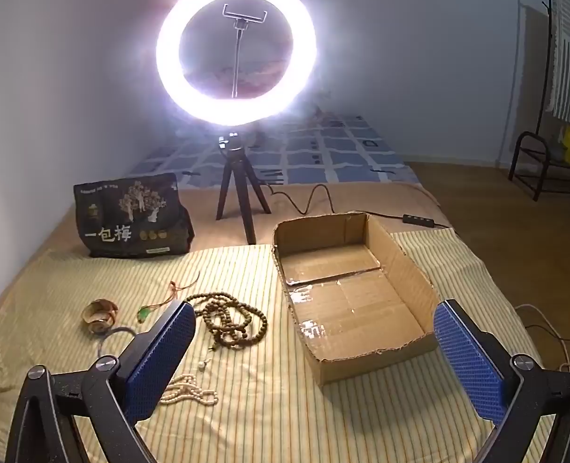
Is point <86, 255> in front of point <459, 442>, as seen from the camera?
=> nope
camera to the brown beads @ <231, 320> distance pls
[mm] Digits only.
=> 379
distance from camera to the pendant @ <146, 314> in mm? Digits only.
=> 387
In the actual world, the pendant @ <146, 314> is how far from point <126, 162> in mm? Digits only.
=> 788
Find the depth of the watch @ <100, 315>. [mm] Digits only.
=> 378
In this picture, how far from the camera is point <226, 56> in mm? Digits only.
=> 399
